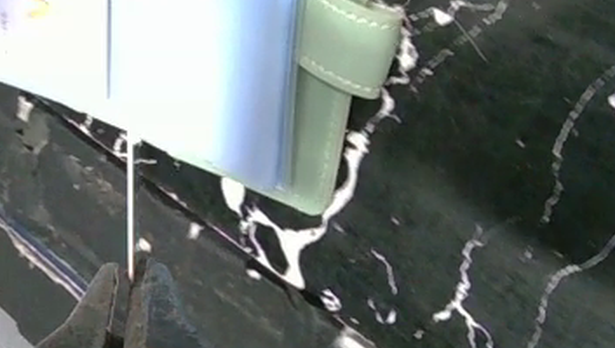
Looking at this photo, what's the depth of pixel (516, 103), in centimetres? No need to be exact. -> 19 cm
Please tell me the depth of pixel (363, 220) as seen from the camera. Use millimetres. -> 219 mm
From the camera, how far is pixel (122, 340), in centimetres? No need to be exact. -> 10 cm
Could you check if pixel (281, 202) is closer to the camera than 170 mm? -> no
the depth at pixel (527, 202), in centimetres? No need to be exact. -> 19 cm
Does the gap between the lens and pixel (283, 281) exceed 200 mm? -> yes
